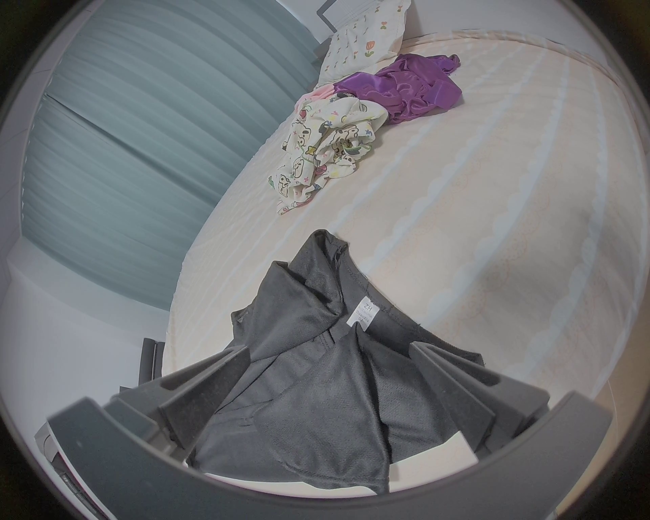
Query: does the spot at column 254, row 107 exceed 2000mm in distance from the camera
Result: No
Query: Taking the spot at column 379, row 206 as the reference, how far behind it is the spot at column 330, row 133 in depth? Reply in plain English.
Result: The additional distance from the camera to the spot at column 330, row 133, beyond the spot at column 379, row 206, is 36mm.
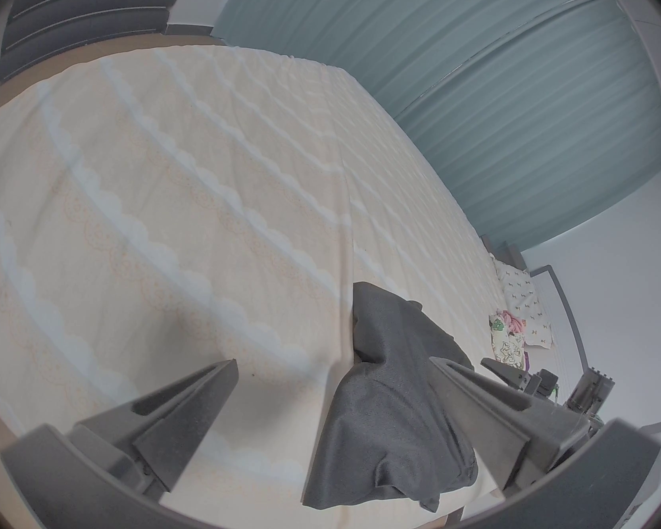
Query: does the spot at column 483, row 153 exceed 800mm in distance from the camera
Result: Yes
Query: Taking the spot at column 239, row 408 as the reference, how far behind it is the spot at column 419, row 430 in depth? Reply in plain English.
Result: The additional distance from the camera to the spot at column 419, row 430, beyond the spot at column 239, row 408, is 53mm.
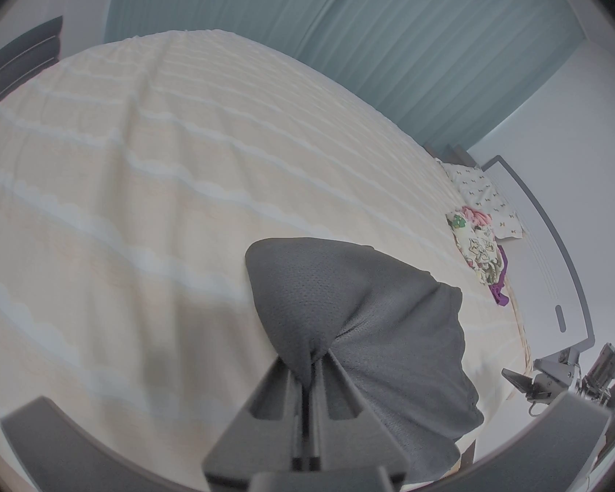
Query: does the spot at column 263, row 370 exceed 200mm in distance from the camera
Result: No
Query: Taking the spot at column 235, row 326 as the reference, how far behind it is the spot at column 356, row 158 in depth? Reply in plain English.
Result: The additional distance from the camera to the spot at column 356, row 158, beyond the spot at column 235, row 326, is 226mm.
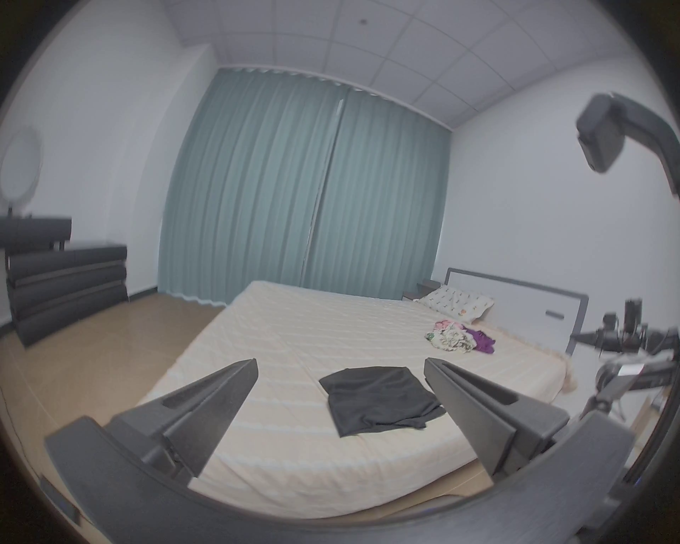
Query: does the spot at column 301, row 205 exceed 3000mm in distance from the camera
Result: No
